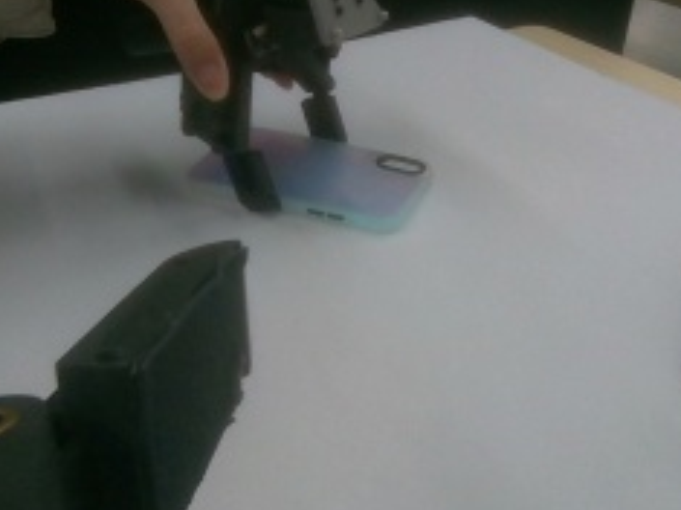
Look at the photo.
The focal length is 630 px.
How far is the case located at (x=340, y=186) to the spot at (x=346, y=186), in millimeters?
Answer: 4 mm
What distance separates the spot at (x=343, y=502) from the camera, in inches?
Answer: 9.0 in
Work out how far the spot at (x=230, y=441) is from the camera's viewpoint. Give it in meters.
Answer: 0.253 m
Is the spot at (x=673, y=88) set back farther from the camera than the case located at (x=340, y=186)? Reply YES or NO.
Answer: YES
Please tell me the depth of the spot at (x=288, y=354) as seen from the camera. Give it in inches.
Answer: 11.4 in
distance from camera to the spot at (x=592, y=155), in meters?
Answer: 0.417 m
